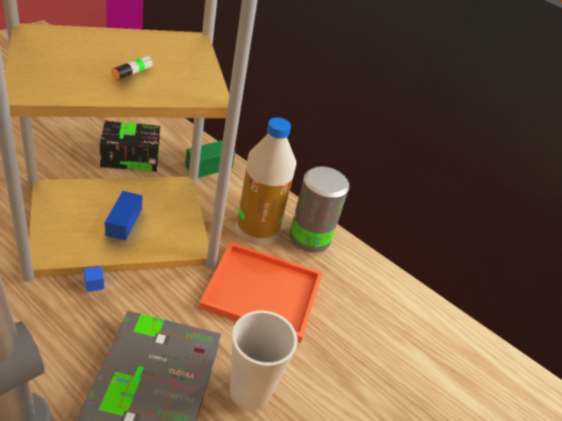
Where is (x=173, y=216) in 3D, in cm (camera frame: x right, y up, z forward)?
(-16.1, -0.9, 88.5)

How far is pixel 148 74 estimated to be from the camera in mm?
693

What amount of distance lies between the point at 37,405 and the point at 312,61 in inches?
33.42

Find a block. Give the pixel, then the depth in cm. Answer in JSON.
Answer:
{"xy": [94, 279], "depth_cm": 76.1}

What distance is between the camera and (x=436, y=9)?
99.3 centimetres

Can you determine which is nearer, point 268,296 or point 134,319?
point 134,319

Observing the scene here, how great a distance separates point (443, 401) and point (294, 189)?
29.45 inches

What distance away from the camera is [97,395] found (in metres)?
0.645

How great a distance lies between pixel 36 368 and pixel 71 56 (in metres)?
0.363

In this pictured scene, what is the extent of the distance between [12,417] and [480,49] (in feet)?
2.793

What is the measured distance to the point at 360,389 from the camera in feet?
2.413

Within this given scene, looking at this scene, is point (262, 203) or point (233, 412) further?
point (262, 203)

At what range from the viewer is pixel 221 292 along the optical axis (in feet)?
2.649

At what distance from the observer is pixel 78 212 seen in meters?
0.856

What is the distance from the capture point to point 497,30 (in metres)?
0.942

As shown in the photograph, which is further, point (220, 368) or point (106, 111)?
point (220, 368)

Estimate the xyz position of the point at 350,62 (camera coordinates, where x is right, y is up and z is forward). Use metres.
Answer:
(0.136, 0.289, 1.152)

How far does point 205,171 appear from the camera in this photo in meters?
0.980

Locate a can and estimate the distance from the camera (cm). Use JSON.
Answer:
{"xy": [318, 209], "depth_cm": 83.5}
